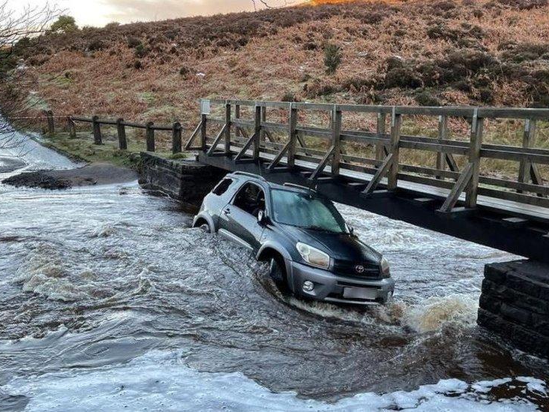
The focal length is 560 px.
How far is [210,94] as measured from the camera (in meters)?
29.7

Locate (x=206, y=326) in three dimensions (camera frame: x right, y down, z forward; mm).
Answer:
(-800, 1416, 6606)

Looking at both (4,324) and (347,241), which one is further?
(347,241)

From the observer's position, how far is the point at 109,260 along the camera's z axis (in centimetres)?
899

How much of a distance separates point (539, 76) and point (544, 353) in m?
20.8

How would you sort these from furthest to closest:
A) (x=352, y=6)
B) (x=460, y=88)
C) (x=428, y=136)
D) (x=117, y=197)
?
1. (x=352, y=6)
2. (x=460, y=88)
3. (x=428, y=136)
4. (x=117, y=197)

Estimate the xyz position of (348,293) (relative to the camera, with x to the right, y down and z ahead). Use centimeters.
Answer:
(95, 112, 712)

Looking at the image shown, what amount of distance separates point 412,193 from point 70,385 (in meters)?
5.61

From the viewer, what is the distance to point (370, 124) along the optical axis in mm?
22056

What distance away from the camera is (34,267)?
8.38 meters

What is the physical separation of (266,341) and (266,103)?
269 inches

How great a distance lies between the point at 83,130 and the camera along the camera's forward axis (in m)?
27.6

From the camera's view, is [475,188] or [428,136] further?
[428,136]

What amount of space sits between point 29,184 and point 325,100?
45.4 feet

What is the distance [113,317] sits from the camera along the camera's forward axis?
261 inches

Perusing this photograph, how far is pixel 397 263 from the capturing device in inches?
409

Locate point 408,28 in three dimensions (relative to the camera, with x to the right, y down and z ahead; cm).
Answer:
(856, -1132, 3553)

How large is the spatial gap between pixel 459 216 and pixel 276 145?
5796 millimetres

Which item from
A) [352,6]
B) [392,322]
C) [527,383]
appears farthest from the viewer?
[352,6]

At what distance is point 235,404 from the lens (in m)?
4.87

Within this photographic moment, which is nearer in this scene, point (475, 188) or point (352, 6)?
point (475, 188)

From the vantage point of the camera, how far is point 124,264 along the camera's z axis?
8.79m

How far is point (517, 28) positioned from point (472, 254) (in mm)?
26547
